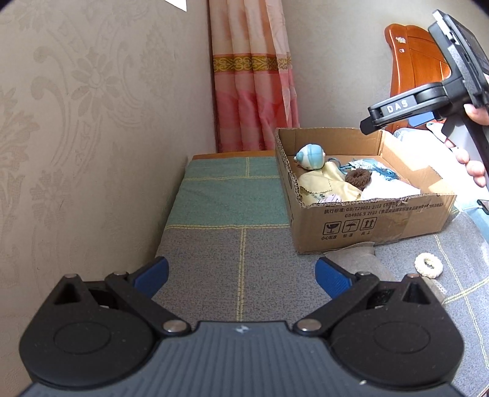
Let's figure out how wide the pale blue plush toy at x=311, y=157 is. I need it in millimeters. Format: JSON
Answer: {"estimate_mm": 47}
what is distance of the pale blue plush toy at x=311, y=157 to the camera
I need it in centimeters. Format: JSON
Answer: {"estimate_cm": 36.7}
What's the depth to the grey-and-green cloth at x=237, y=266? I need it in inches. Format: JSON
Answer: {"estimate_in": 10.4}
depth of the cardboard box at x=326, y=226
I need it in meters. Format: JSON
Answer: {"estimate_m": 0.239}
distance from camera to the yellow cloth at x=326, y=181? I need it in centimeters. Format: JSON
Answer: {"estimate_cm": 33.7}
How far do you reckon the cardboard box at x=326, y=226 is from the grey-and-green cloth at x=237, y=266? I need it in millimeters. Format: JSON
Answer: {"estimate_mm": 114}
